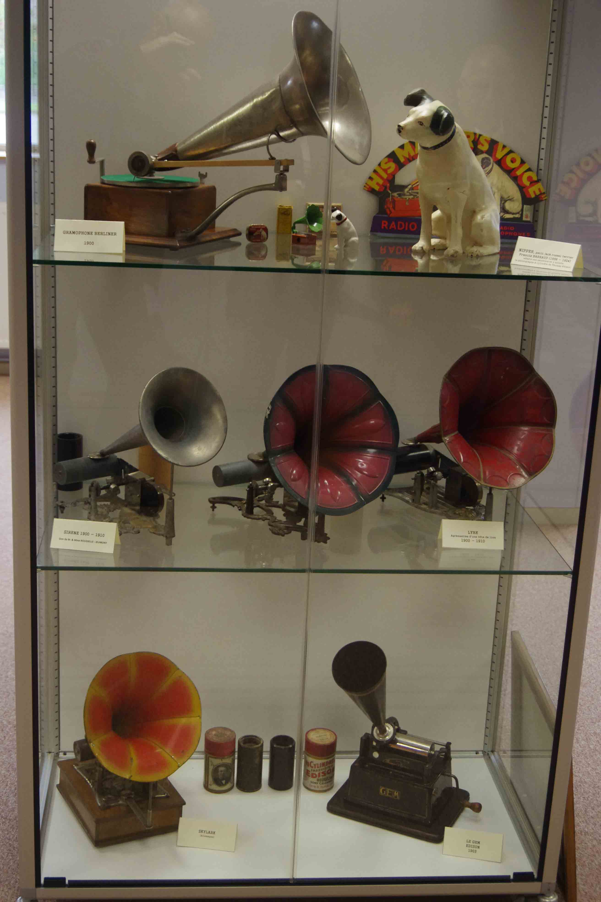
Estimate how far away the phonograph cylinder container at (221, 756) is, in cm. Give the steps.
Edges: (220, 727), (219, 793)
Physical span ≈ 14.0 cm
Apparent span = √((220 - 219)² + (793 - 727)²) = 66 px
Focal length ≈ 1150 px
Distance from the camera = focal length · physical span / apparent span = 1150 · 14.0 / 66 = 243.9 cm
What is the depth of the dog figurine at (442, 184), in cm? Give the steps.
Edges: (424, 90), (447, 256)
Physical span ≈ 30.2 cm
Apparent span = √((447 - 424)² + (256 - 90)²) = 168 px
Distance from the camera = focal length · physical span / apparent span = 1150 · 30.2 / 168 = 206.7 cm
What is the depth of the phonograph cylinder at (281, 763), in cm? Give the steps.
Edges: (283, 734), (280, 791)
Physical span ≈ 12.0 cm
Apparent span = √((283 - 280)² + (791 - 734)²) = 57 px
Distance from the camera = focal length · physical span / apparent span = 1150 · 12.0 / 57 = 242.1 cm
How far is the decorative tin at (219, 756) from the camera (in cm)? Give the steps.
Edges: (220, 727), (219, 793)
Physical span ≈ 14.0 cm
Apparent span = √((220 - 219)² + (793 - 727)²) = 66 px
Distance from the camera = focal length · physical span / apparent span = 1150 · 14.0 / 66 = 243.9 cm
